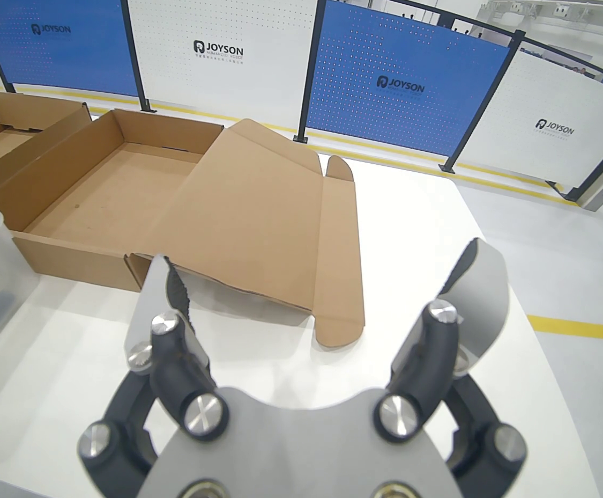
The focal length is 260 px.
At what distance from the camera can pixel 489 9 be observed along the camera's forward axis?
7.621 ft

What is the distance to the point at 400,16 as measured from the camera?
1.709 meters

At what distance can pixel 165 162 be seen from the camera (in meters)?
0.471

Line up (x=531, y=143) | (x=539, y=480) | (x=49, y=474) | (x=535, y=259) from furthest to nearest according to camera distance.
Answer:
(x=531, y=143)
(x=535, y=259)
(x=539, y=480)
(x=49, y=474)

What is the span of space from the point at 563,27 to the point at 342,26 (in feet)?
8.154

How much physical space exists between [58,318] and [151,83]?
2.778m

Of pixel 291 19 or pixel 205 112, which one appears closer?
pixel 291 19

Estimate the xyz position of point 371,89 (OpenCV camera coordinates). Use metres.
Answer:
(0.595, -1.341, 2.091)

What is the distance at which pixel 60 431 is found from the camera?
0.669 feet

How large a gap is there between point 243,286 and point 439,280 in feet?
0.940

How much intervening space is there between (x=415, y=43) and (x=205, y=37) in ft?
5.388

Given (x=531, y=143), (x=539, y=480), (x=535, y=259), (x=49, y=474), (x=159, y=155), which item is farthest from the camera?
(x=531, y=143)

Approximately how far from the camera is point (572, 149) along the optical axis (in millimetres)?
2152

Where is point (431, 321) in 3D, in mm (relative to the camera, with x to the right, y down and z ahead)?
(39, 22, 76)

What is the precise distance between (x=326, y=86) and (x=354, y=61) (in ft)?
0.932

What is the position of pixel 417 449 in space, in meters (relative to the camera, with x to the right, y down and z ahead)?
(0.025, 0.043, 0.053)

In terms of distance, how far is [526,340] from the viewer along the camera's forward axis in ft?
1.080

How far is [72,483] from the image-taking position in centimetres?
18.3

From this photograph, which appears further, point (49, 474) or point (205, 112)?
point (205, 112)

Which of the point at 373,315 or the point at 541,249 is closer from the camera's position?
the point at 373,315

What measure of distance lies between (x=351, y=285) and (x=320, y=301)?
0.053m

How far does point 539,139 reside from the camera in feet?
7.056

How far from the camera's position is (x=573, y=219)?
215.7 cm
